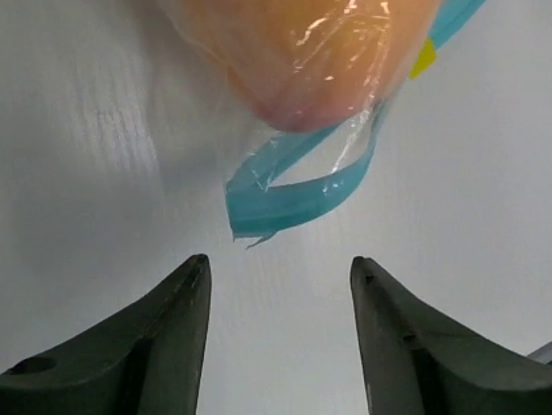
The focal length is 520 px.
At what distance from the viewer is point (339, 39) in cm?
13.4

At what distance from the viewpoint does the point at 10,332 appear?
167 mm

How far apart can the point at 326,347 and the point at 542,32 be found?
7.76 inches

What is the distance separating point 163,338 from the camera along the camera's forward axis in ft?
0.303

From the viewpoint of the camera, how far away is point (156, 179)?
18.0cm

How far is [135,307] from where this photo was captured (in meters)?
0.104

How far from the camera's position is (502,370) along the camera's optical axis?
72mm

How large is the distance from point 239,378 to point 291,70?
0.132 meters

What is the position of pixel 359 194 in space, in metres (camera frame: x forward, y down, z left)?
(0.226, -0.006, -0.036)

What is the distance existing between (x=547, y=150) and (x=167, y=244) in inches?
8.72

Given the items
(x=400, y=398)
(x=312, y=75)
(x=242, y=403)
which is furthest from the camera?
(x=242, y=403)

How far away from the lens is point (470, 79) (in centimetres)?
24.6

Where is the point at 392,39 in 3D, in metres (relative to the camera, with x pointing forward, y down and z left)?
(0.138, -0.045, -0.031)

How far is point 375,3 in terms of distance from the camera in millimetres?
132

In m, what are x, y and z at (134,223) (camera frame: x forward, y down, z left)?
(0.180, 0.005, 0.049)

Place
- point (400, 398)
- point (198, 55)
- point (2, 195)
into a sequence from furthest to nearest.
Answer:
point (198, 55)
point (2, 195)
point (400, 398)

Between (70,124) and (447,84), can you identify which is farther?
(447,84)

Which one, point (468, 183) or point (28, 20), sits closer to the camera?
point (28, 20)

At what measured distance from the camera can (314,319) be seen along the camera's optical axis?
0.226 meters

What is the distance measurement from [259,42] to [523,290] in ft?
0.793

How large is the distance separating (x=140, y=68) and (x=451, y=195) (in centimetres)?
16.1

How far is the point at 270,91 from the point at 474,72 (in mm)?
147

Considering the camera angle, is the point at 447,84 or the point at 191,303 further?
the point at 447,84
